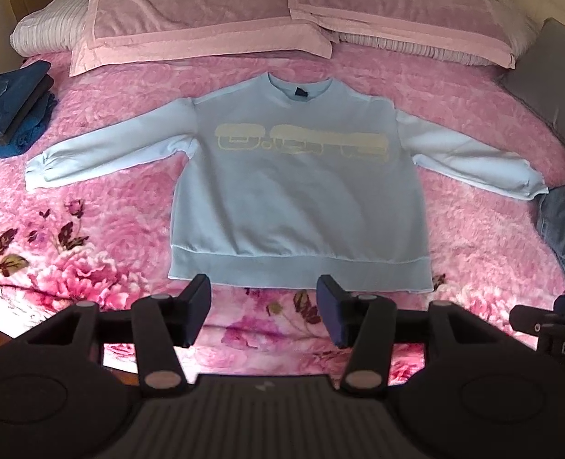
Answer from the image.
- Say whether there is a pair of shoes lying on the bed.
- No, there isn't.
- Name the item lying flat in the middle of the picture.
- A light blue sweatshirt.
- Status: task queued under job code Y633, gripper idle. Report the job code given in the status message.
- The job code is Y633.
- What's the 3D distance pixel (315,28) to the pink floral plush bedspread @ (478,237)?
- approx. 65.6 cm
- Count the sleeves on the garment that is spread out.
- It has two sleeves.
